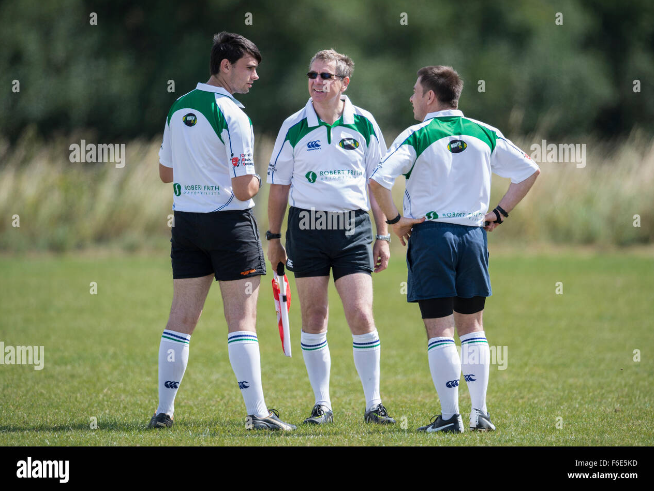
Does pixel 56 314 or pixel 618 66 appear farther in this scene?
pixel 618 66

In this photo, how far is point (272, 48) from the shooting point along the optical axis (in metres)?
61.8

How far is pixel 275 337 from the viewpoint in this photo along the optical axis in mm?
18875

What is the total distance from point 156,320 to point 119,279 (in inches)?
231

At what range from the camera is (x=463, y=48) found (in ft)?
210

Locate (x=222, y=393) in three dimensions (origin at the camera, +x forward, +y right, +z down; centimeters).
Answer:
(1333, -83, 118)

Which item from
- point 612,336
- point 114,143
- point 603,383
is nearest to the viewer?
point 603,383

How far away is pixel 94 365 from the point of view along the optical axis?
15.5 m

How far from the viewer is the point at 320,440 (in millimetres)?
9500

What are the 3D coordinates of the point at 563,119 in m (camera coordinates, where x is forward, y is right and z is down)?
(64.25, 9.06, -4.83)

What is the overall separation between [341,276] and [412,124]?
5287 centimetres

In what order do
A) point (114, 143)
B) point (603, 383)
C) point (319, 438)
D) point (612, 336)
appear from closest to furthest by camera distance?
point (319, 438) → point (603, 383) → point (612, 336) → point (114, 143)

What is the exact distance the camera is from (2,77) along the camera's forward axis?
59.2 meters

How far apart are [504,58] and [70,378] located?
50505 millimetres

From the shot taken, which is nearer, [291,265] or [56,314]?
[291,265]

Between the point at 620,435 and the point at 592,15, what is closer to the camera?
the point at 620,435

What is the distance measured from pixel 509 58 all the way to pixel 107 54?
15.2 m

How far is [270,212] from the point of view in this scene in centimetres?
1090

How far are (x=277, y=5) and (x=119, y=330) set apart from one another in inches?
1695

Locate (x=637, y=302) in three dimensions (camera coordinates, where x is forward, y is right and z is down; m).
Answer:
(22.33, 4.14, 0.76)

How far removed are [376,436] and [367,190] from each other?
1913 mm

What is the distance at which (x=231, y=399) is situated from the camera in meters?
12.9

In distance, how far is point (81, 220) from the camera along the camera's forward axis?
3266 centimetres
